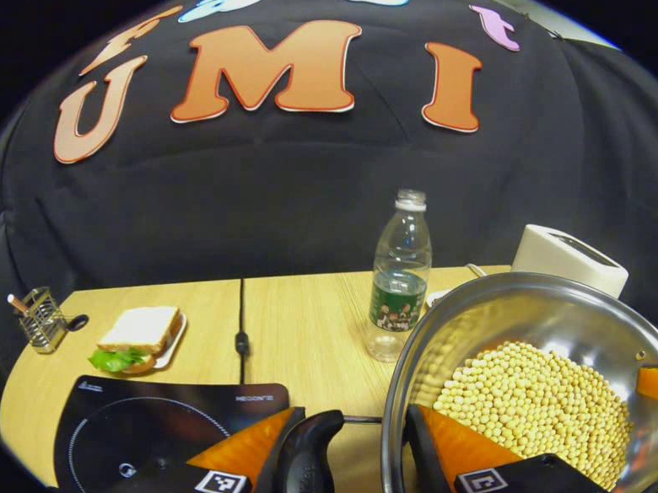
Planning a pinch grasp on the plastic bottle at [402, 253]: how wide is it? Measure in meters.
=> 0.059 meters
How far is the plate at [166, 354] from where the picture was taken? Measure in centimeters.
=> 28.9 centimeters
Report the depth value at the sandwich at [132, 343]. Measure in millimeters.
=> 255 millimeters
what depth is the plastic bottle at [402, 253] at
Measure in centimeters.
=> 26.9 centimeters
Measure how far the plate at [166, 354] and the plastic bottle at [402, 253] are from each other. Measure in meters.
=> 0.333 meters
